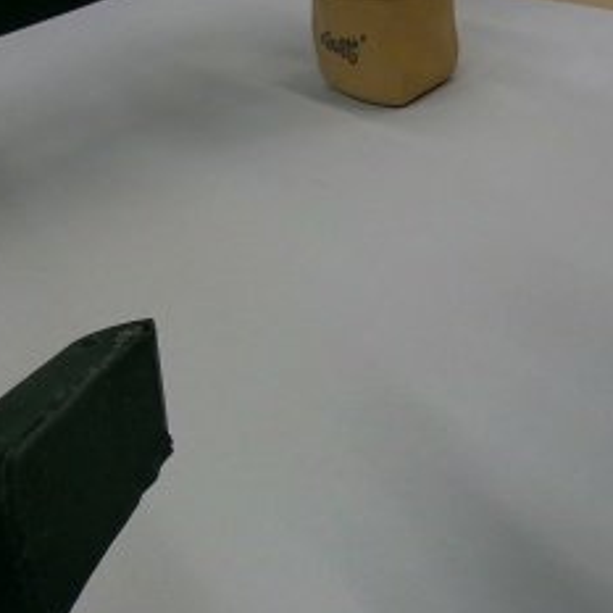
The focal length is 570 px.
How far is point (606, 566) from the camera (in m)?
0.137
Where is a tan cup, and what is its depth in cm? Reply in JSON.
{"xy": [388, 38], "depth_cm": 29.2}
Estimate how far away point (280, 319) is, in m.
0.213
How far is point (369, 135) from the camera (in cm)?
30.2
